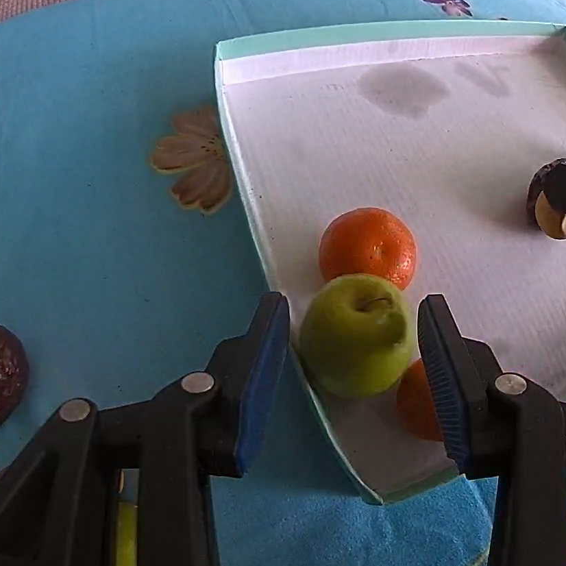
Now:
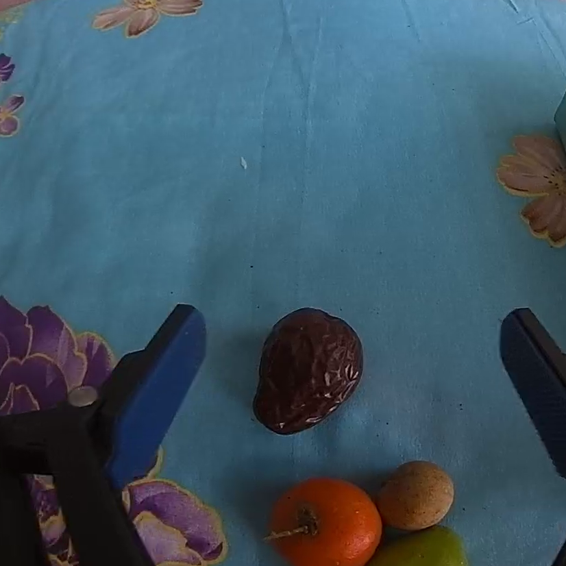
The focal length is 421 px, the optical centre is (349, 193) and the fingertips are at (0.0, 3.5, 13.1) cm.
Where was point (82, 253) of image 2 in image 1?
out of view
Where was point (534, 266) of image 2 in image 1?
[180, 239]
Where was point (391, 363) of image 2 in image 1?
[60, 357]
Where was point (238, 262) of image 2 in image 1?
out of view
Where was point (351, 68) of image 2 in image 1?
[36, 102]
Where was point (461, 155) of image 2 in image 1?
[118, 152]
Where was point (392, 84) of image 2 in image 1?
[67, 105]
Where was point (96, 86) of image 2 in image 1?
out of view
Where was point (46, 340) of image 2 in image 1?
out of view
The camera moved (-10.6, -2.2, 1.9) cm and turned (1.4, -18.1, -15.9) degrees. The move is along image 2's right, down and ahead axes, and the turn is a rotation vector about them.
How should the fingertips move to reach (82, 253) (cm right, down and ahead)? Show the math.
Match in image 1: out of view, so can't triangulate
Depth ~ 16.6 cm
Right of the camera ~ -12.4 cm
Down from the camera ~ 2.8 cm
Offset = (right, down, depth) - fingertips = (-12.4, 2.8, 16.6) - (0.0, 3.5, 13.1) = (-12.4, -0.7, 3.5) cm
Would closing now pinch that exact spot? no
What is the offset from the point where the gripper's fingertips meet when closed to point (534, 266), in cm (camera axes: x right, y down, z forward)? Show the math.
Match in image 1: (180, 239)
Lens distortion: too large to triangulate
Depth ~ 17.9 cm
Right of the camera ~ 8.5 cm
Down from the camera ~ 3.4 cm
Offset = (right, down, depth) - fingertips = (8.5, 3.4, 17.9) - (0.0, 3.5, 13.1) = (8.5, -0.1, 4.8) cm
Would closing now pinch that exact spot? no
